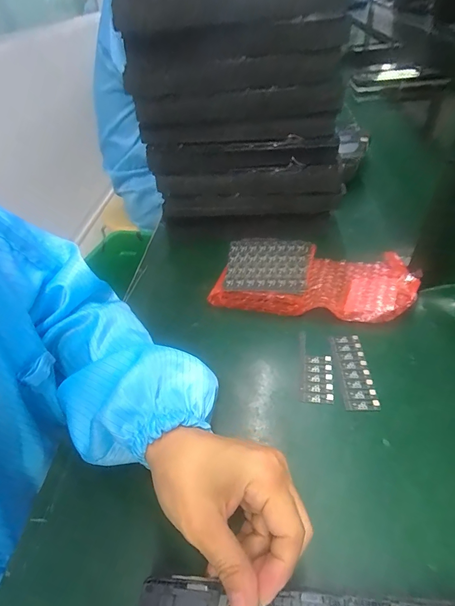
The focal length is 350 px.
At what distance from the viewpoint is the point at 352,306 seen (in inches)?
15.93

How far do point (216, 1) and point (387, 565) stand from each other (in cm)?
52.6

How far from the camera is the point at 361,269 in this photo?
46.0 centimetres

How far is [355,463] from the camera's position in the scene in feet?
0.879

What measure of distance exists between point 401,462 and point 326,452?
55mm

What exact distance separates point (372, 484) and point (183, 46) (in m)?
0.474

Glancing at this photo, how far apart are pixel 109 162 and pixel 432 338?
101.6cm

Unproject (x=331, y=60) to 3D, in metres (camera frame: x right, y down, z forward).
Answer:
(0.108, -0.251, 0.432)

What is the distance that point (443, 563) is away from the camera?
207 mm

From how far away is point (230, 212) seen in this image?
1.703ft

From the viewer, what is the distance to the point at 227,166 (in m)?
0.496

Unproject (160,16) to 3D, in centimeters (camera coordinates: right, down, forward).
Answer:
(-7.2, -28.8, 41.4)

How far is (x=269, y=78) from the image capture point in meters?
0.449

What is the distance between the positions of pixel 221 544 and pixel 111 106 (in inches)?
43.31

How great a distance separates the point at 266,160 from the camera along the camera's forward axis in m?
0.492

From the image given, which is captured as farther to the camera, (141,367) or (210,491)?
(141,367)

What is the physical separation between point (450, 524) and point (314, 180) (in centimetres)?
40.7

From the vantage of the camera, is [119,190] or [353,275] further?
[119,190]

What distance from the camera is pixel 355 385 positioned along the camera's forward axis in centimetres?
32.5

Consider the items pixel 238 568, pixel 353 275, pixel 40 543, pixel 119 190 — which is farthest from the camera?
pixel 119 190

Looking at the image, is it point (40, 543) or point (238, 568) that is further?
point (40, 543)

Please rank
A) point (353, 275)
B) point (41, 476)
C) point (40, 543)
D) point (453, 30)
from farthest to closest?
1. point (453, 30)
2. point (353, 275)
3. point (41, 476)
4. point (40, 543)

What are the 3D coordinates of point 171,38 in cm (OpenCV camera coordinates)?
(-6.2, -27.4, 42.6)
